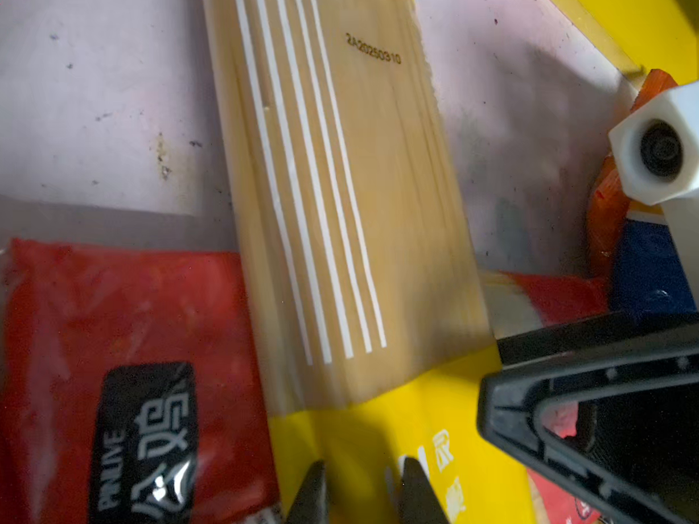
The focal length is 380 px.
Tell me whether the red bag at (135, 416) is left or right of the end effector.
Left
